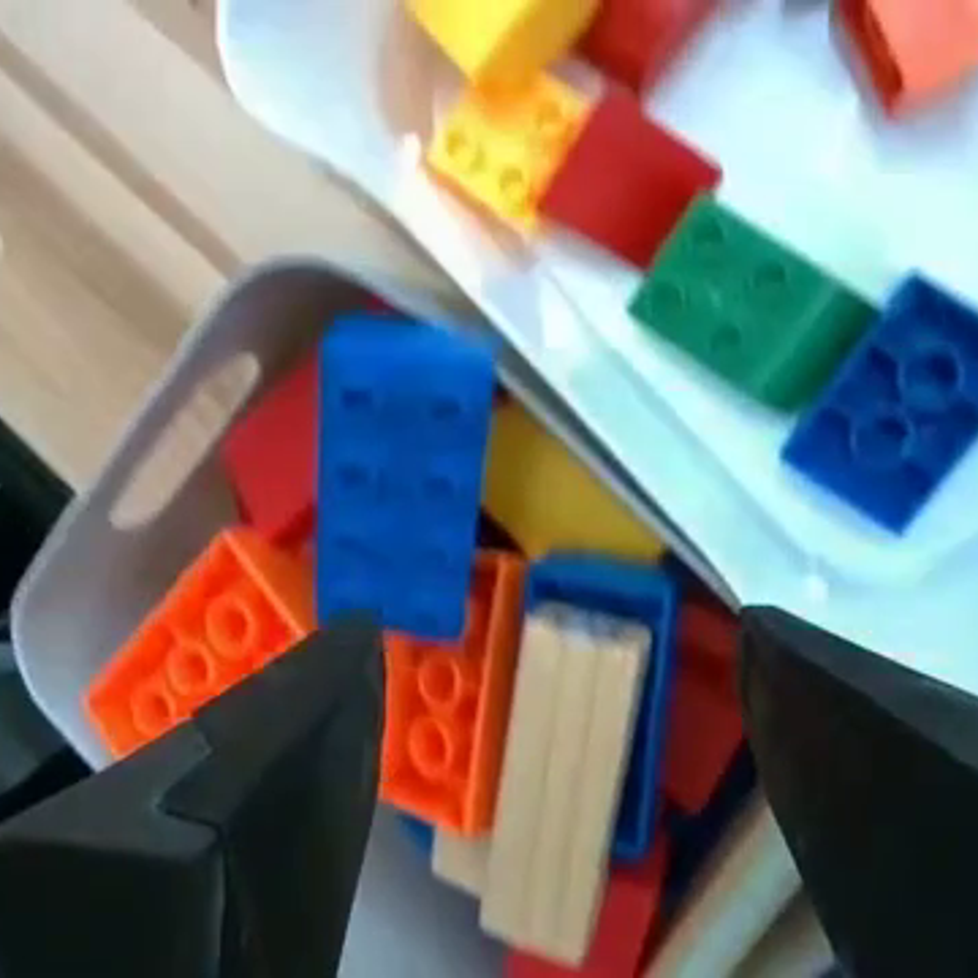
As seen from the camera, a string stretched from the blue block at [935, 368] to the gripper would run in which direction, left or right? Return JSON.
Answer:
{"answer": "left"}
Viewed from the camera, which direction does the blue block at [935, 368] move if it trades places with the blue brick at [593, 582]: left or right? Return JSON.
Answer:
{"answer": "left"}
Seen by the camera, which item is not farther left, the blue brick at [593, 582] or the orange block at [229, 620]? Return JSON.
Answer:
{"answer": "the blue brick"}
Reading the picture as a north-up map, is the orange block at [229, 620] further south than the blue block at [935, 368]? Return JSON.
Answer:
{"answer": "yes"}
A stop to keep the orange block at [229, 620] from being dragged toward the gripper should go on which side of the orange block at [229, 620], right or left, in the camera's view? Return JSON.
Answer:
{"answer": "right"}
